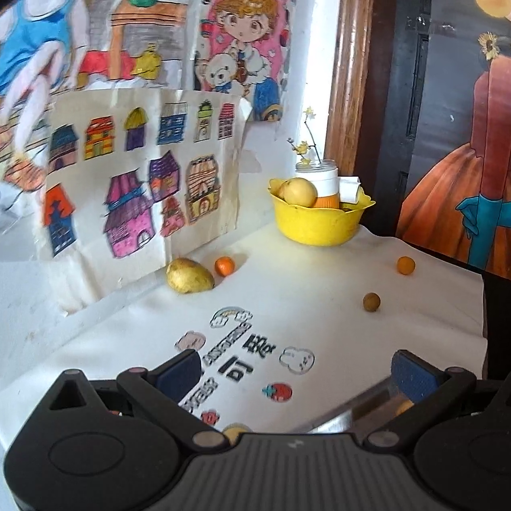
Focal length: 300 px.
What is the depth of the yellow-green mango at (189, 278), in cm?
42.9
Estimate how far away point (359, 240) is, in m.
0.632
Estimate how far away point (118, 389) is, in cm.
8.1
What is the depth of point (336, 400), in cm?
30.0
